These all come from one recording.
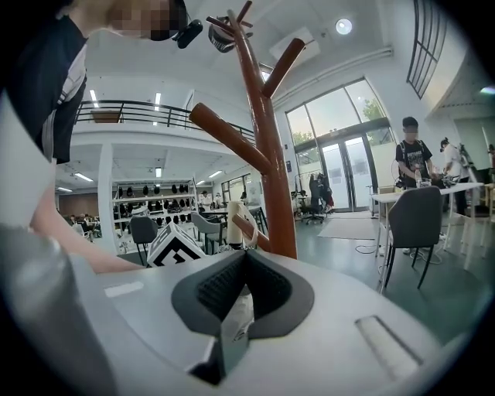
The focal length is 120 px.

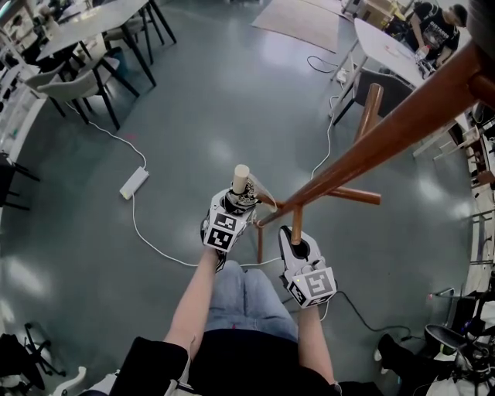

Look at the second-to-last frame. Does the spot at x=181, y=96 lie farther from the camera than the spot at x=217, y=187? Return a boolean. false
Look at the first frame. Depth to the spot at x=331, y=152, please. 3.22 m or so.
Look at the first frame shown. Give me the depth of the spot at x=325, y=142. Depth: 3.29 m.
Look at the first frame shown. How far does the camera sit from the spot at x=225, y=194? Roughly 5.83 m.
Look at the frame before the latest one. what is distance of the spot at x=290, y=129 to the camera Roughly 4.09 m.
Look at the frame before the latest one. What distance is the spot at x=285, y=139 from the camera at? Approximately 4.17 m.
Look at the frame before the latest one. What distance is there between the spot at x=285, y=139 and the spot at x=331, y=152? Close to 1.77 m.
